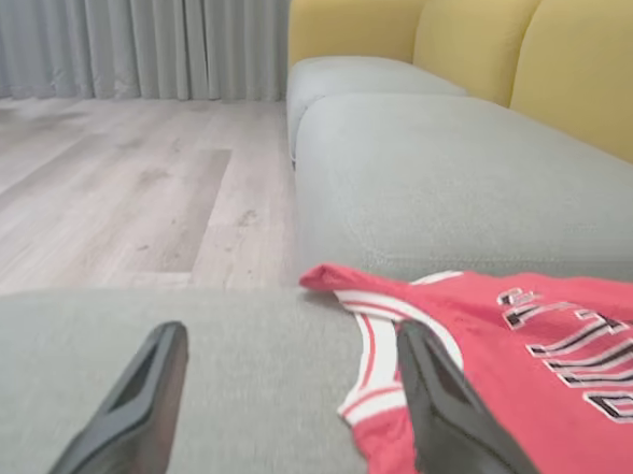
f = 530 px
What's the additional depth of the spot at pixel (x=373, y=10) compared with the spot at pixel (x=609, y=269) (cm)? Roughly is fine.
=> 203
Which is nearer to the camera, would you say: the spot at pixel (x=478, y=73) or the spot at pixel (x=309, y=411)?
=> spot at pixel (x=309, y=411)
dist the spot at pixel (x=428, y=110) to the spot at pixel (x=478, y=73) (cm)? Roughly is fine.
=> 63
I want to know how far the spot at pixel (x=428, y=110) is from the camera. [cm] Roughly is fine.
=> 126
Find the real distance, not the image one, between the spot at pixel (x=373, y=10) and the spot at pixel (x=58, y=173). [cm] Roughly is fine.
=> 163
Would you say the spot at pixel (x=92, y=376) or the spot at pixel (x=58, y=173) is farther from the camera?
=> spot at pixel (x=58, y=173)
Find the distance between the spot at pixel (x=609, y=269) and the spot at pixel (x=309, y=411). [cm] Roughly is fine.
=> 47
